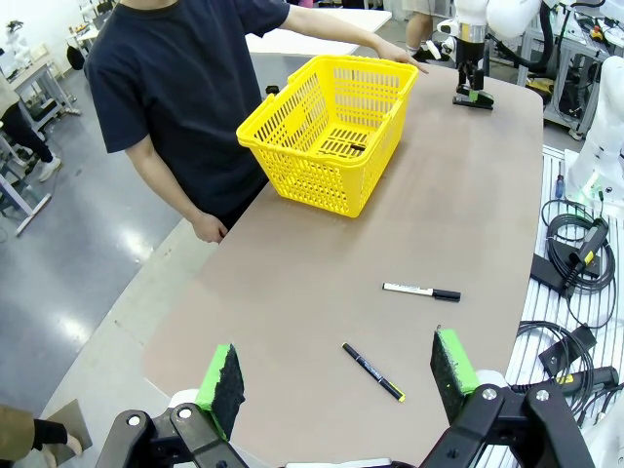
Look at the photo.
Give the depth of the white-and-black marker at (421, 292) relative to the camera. 587 mm
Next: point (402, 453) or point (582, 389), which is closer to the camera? point (402, 453)
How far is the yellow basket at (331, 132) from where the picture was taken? 876 mm
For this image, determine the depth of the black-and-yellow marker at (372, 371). 519 mm
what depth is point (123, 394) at 1435 mm
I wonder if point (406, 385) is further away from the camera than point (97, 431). no
